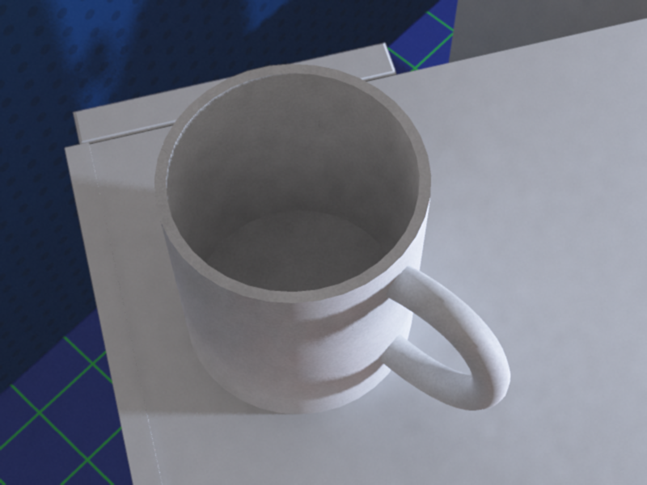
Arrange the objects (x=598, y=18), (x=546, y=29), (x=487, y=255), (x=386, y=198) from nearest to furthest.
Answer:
(x=386, y=198)
(x=487, y=255)
(x=598, y=18)
(x=546, y=29)

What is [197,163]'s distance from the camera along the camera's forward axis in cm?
34.1

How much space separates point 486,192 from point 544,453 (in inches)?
3.53

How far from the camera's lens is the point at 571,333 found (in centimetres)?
37.9

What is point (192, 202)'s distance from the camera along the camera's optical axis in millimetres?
351

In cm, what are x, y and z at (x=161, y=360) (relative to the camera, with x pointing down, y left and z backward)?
(3.6, 5.0, -37.6)

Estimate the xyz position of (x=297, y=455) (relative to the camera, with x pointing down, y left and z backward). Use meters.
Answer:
(0.063, 0.008, -0.362)

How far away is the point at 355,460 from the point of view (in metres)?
0.36

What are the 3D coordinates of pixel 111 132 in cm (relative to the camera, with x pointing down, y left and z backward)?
(-3.7, 7.2, -41.4)

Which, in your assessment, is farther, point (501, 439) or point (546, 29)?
point (546, 29)

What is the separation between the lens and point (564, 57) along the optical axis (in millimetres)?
428

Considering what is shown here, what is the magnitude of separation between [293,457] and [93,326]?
1.539 feet

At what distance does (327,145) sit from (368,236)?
1.74 inches

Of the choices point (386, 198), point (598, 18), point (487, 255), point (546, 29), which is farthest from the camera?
point (546, 29)

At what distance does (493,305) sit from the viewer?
384mm

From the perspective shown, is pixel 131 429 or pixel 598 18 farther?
pixel 598 18

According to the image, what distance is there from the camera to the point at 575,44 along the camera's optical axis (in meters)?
0.43

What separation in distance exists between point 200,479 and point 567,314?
12.4cm

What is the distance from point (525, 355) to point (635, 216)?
63 mm

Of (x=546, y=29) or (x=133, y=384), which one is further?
(x=546, y=29)

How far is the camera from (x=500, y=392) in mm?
319

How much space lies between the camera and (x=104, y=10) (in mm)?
878

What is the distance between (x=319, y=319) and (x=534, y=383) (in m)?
0.10
